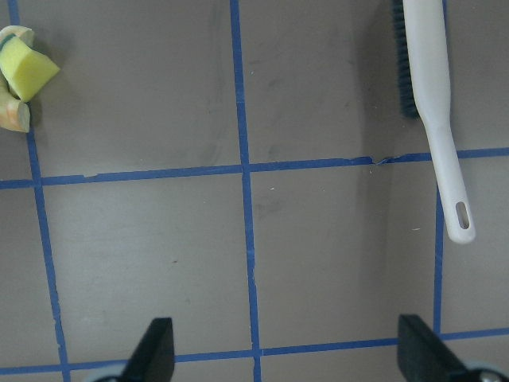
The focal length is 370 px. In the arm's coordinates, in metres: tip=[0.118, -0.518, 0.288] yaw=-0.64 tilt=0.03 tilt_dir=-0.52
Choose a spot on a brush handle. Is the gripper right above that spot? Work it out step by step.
Brush handle: pixel (455, 203)
Spot straight below the gripper: (259, 217)
Offset right in the picture ≈ 0.194 m
Offset up in the picture ≈ 0.024 m
Picture right, in the arm's axes = (cos(yaw), sin(yaw)) = (cos(-0.64), sin(-0.64)) = (0.802, -0.597)
Picture up, in the arm's axes = (-sin(yaw), cos(yaw)) = (0.597, 0.802)
Move = offset right × picture right + offset up × picture up = 0.194 × (0.802, -0.597) + 0.024 × (0.597, 0.802) = (0.170, -0.097) m
Target = tip + move = (0.118, -0.518) + (0.170, -0.097) = (0.288, -0.615) m
Length of the move = √(0.170² + (-0.097)²) = 0.196 m
Lined up (within 0.02 m)? 0.196 ≥ 0.02, so no
